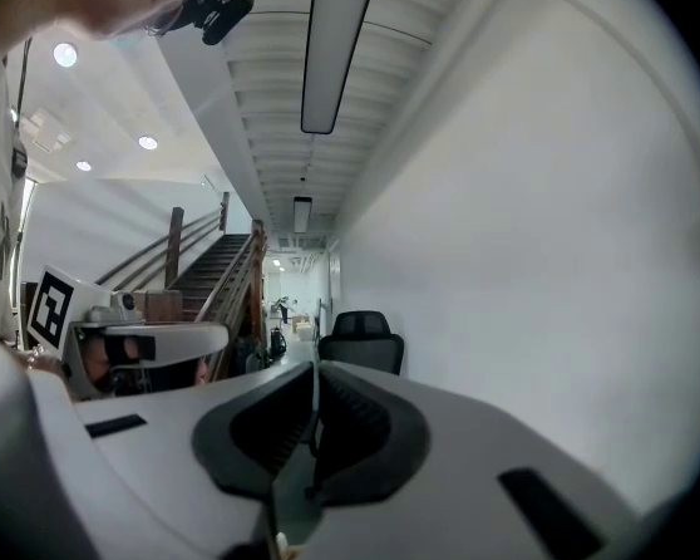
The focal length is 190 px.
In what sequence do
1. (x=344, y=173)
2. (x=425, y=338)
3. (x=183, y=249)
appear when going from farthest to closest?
(x=183, y=249) → (x=344, y=173) → (x=425, y=338)

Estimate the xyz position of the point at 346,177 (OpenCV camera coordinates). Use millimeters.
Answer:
(-18, -1166, 2000)

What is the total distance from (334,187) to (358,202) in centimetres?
47.4

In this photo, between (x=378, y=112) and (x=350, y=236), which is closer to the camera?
(x=378, y=112)

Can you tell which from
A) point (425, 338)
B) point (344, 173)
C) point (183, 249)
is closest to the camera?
point (425, 338)

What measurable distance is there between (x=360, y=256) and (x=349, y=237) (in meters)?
0.505

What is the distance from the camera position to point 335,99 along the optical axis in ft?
2.383

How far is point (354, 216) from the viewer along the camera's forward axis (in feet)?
6.981

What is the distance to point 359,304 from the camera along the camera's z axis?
6.589 feet

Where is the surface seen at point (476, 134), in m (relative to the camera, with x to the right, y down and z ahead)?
(0.497, -0.539, 0.552)

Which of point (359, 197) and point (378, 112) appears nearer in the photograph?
point (378, 112)

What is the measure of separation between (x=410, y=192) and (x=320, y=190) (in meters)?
1.560

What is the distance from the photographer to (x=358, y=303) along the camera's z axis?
6.746ft

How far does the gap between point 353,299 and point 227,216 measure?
12.451ft

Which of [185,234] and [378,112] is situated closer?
[378,112]

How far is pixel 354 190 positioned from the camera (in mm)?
2085

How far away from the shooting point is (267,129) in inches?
46.65

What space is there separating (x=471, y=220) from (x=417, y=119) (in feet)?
2.322

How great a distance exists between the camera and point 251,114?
3.275 feet

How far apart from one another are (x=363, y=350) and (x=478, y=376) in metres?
0.655

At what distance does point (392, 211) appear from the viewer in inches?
50.32

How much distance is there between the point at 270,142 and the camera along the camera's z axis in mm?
1333

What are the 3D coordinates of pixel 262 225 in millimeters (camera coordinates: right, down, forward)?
(-1357, -857, 2703)
